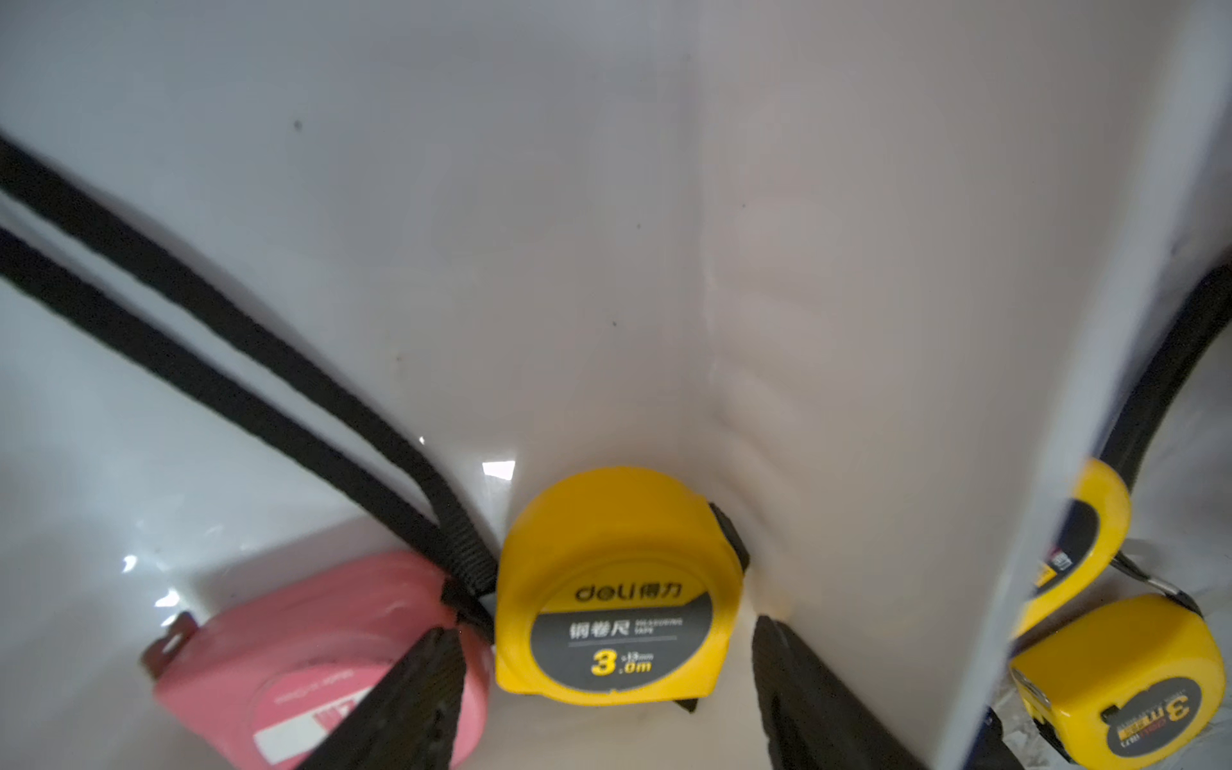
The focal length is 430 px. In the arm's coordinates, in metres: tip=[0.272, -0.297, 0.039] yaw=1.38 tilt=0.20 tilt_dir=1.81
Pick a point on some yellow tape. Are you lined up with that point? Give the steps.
Yellow tape: at (613, 594)
Where the gripper would land: (609, 646)
Gap right in the picture ≈ 0.000 m
Gap up in the picture ≈ 0.018 m
Picture right, in the arm's axes = (cos(yaw), sin(yaw)) = (cos(1.38), sin(1.38)) = (0.190, 0.982)
Picture up, in the arm's axes = (-sin(yaw), cos(yaw)) = (-0.982, 0.190)
Move = gap right × picture right + gap up × picture up = 0.000 × (0.190, 0.982) + 0.018 × (-0.982, 0.190) = (-0.018, 0.003) m
Target = tip + move = (0.272, -0.297) + (-0.018, 0.003) = (0.254, -0.294) m
Length of the move = √((-0.018)² + 0.003²) = 0.018 m
Lined up (within 0.02 m)? 0.018 < 0.02, so yes
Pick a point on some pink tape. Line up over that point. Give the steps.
Pink tape: at (319, 653)
Where the gripper would land: (609, 646)
Gap right in the picture ≈ -0.060 m
Gap up in the picture ≈ 0.004 m
Picture right, in the arm's axes = (cos(yaw), sin(yaw)) = (cos(1.38), sin(1.38)) = (0.190, 0.982)
Picture up, in the arm's axes = (-sin(yaw), cos(yaw)) = (-0.982, 0.190)
Move = gap right × picture right + gap up × picture up = -0.060 × (0.190, 0.982) + 0.004 × (-0.982, 0.190) = (-0.015, -0.058) m
Target = tip + move = (0.272, -0.297) + (-0.015, -0.058) = (0.257, -0.355) m
Length of the move = √((-0.015)² + (-0.058)²) = 0.060 m
Lined up already (within 0.02 m)? 0.060 ≥ 0.02, so no
